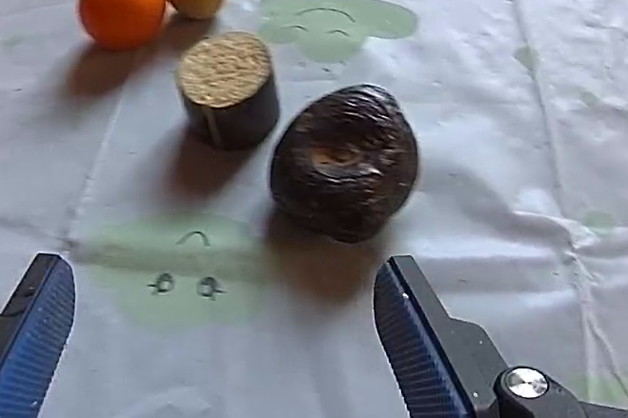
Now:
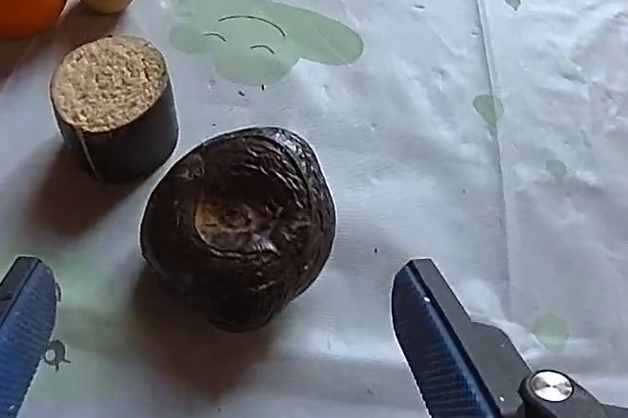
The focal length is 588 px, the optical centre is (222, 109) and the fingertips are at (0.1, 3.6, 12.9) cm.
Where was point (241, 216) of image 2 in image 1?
[347, 152]
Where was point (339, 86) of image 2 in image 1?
[404, 54]
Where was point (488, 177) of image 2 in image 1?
[533, 111]
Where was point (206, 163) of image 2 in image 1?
[315, 117]
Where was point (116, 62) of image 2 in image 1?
[227, 52]
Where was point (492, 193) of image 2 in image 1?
[538, 123]
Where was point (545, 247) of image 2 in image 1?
[586, 159]
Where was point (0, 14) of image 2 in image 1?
[113, 29]
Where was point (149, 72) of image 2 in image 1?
[255, 57]
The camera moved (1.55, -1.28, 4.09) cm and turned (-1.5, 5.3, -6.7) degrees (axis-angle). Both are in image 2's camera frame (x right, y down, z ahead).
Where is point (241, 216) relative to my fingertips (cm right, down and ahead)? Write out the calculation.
Match in image 1: (347, 152)
Lens distortion: small
Without the rotation = (347, 152) rotated by (1.5, -5.3, 6.7) degrees = (286, 147)
Disparity in y = 147 - 216 = -69 px
Pixels from centre = 147 - 109 = 38 px
Depth = (focal length * move down - pixels from centre * move ahead) / disparity = (588 * (-1.28) - 38 * 4.09) / (-69) = (-752.64 - 155.42) / (-69) = -908.06 / (-69) = 13.2 cm
Right of the camera = (x - centre x) * depth / focal length = (241 - 222) * 13.2 / 588 = 0.4 cm
Down from the camera = (y - centre y) * depth / focal length = (216 - 109) * 13.2 / 588 = 2.4 cm
Offset = (right, down, depth) - fingertips = (0.4, 2.4, 13.2) - (0.1, 3.6, 12.9) = (0.3, -1.2, 0.3) cm
Is that point where the fingertips would close? maybe
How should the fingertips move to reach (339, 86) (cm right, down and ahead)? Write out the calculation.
Match in image 1: (404, 54)
Lens distortion: small
Without the rotation = (404, 54) rotated by (1.5, -5.3, 6.7) degrees = (352, 58)
Disparity in y = 58 - 86 = -28 px
Pixels from centre = 58 - 109 = -51 px
Depth = (focal length * move down - pixels from centre * move ahead) / disparity = (588 * (-1.28) - (-51) * 4.09) / (-28) = (-752.64 - (-208.59)) / (-28) = -544.05 / (-28) = 19.4 cm
Right of the camera = (x - centre x) * depth / focal length = (339 - 222) * 19.4 / 588 = 3.9 cm
Down from the camera = (y - centre y) * depth / focal length = (86 - 109) * 19.4 / 588 = -0.8 cm
Offset = (right, down, depth) - fingertips = (3.9, -0.8, 19.4) - (0.1, 3.6, 12.9) = (3.8, -4.4, 6.5) cm
Is that point where the fingertips would close? no
